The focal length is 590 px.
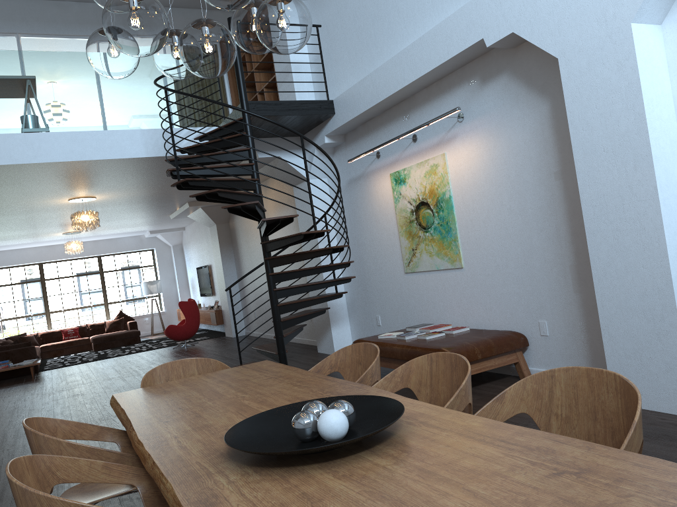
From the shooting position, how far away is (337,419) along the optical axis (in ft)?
5.94

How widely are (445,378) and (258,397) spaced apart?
0.86 m

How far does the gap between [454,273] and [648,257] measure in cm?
247

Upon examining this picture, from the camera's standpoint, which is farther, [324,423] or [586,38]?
[586,38]

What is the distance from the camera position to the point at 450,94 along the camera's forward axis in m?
5.85

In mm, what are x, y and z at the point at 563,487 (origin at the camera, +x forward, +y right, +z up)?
(1292, 496, -516)

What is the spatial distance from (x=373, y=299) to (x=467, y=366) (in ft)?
17.3

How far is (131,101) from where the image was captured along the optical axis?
293 inches

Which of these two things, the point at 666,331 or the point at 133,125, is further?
the point at 133,125

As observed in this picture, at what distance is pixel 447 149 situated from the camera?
5995 mm

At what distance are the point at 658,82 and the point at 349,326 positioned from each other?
18.1 feet

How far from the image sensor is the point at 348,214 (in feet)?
26.6

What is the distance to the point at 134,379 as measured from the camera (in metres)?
8.93

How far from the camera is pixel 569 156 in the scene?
4661 mm

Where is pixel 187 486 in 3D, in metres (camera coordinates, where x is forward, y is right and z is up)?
(1.66, -0.43, -0.66)

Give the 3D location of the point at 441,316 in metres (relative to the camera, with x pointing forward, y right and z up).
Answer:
(6.47, 1.13, -0.70)

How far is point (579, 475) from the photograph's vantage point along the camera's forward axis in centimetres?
134

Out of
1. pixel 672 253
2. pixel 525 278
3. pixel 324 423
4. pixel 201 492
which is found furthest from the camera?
pixel 525 278

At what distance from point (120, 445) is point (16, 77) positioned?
5.62m

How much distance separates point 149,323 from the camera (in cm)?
1751

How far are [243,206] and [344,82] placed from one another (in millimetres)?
2653

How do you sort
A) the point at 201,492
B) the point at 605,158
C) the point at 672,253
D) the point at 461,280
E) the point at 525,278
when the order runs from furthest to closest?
the point at 461,280, the point at 525,278, the point at 605,158, the point at 672,253, the point at 201,492

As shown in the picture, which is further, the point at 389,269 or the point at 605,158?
the point at 389,269
